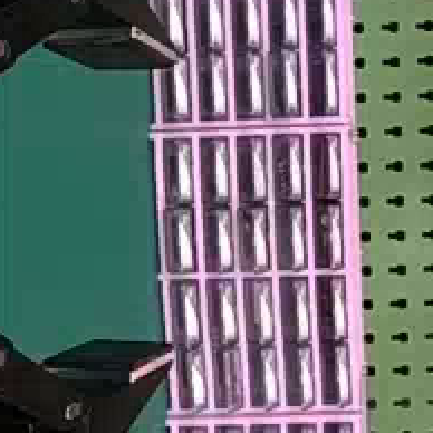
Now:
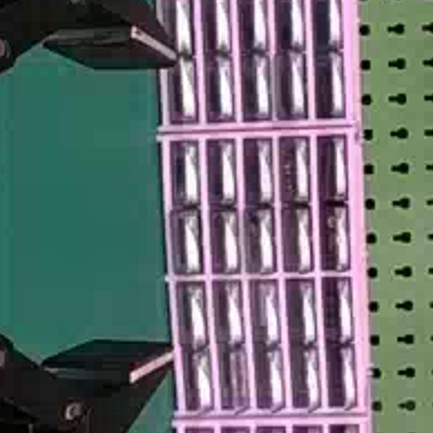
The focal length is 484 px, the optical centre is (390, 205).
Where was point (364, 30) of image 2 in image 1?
[358, 28]
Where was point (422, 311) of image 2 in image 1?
[417, 309]
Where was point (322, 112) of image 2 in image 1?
[316, 110]
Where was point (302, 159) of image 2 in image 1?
[296, 157]
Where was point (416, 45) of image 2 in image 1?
[410, 43]
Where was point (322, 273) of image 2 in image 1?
[316, 271]
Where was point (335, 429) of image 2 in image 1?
[329, 427]
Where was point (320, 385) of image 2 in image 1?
[314, 383]
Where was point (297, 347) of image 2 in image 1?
[291, 345]
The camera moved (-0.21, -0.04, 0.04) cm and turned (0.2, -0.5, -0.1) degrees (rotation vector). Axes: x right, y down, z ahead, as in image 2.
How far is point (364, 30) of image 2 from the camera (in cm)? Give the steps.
In image 1: (358, 28)
Lens distortion: small
Without the rotation = (358, 28) rotated by (-0.2, 0.5, 0.1) degrees = (363, 30)
Disparity in x = 363 - 364 = -1 px, too small to triangulate
Depth by eye ~ 69.6 cm
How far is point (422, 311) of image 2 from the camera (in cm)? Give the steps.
In image 1: (417, 309)
Lens distortion: small
Without the rotation = (417, 309) rotated by (-0.2, 0.5, 0.1) degrees = (421, 311)
Disparity in x = 421 - 422 = -1 px, too small to triangulate
Depth by eye ~ 70.3 cm
